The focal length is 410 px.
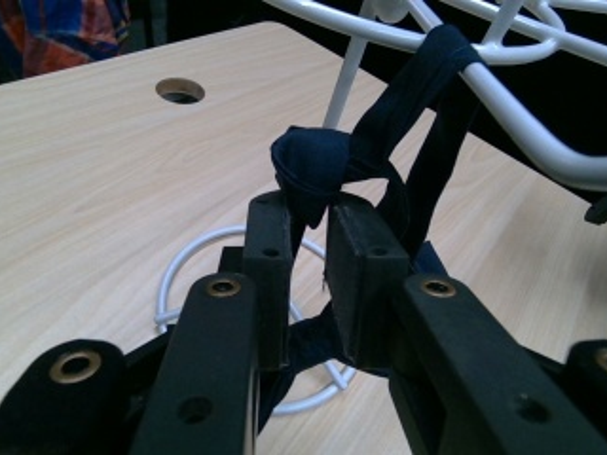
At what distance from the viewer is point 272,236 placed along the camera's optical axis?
9.1 centimetres

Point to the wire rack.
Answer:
(541, 143)

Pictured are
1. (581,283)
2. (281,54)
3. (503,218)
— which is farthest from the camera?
(281,54)

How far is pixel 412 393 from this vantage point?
0.07 m

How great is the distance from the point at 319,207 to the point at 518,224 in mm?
364

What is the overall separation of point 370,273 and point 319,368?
0.19 meters

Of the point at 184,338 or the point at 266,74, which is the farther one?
the point at 266,74

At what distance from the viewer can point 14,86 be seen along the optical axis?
359 mm

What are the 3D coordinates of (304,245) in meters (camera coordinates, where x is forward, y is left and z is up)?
(0.316, 0.000, -0.014)

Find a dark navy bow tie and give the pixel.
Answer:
[312, 169]

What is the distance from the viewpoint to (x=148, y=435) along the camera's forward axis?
0.04m

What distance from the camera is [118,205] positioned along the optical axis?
297 mm

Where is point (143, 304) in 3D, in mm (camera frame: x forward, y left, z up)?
(250, 100, -48)

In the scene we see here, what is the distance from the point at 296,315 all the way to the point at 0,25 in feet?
3.15

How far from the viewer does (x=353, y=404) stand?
0.24 metres

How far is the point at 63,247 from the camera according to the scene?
26.2 centimetres

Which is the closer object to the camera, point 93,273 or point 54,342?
point 54,342

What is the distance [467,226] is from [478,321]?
344mm

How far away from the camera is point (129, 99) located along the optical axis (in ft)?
1.28
